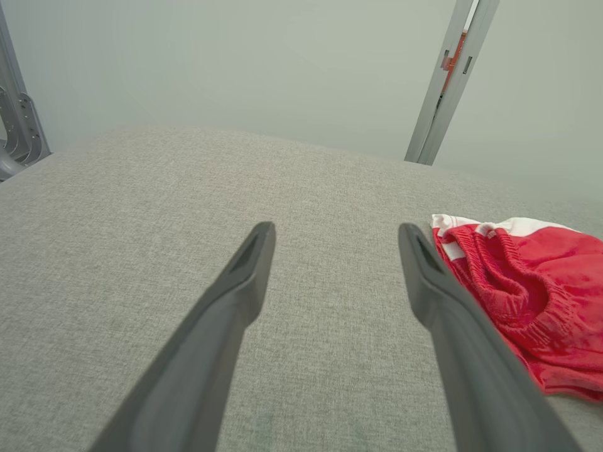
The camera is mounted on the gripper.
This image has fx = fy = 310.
Is the spot at (x=269, y=149) in front of the spot at (x=70, y=177), as seen from the camera?
no
depth of the spot at (x=342, y=94)
(Unit: inches)
about 26.6 inches
Please tell me the depth of the spot at (x=509, y=203) as seen from the camera. (Unit: inches)
about 14.4 inches
If I'm looking through this camera, how far away is the spot at (x=102, y=295)? (Unit: inches)
about 8.2 inches
What's the depth to the spot at (x=124, y=157)? (Unit: inches)
about 13.8 inches
